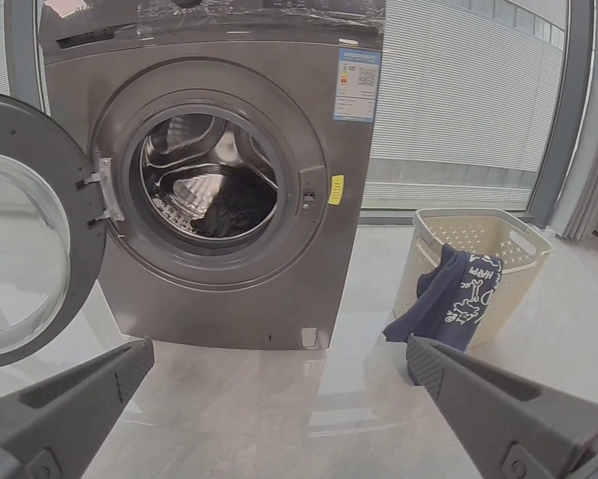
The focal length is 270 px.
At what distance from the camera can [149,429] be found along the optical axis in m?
0.495

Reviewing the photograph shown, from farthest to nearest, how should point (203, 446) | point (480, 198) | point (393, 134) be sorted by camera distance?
point (480, 198), point (393, 134), point (203, 446)

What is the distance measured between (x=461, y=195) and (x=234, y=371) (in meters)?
1.488

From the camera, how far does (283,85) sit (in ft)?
1.199

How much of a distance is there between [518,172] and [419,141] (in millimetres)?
803

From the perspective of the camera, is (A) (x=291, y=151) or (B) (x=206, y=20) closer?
(B) (x=206, y=20)

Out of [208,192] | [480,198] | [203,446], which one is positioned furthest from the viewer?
[480,198]

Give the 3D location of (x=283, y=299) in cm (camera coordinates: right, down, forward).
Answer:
(-3.4, 13.5, 60.5)

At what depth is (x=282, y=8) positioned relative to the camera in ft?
0.962

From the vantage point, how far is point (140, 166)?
48.3 cm

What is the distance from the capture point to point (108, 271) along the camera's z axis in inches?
21.35

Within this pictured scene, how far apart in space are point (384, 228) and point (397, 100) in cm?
62.9

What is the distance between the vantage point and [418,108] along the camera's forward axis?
1.158 m

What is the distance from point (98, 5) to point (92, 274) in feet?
1.571

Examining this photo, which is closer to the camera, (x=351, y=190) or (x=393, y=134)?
(x=351, y=190)

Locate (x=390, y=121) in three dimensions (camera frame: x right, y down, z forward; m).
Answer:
(0.444, -0.551, 1.181)

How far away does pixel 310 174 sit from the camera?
45.5 cm

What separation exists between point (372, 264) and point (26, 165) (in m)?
1.099

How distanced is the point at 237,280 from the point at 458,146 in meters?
1.347

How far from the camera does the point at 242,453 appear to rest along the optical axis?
0.493 m

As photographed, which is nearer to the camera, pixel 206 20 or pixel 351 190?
pixel 206 20

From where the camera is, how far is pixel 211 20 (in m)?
0.295

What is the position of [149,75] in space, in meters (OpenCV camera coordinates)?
(-0.235, -0.256, 0.338)
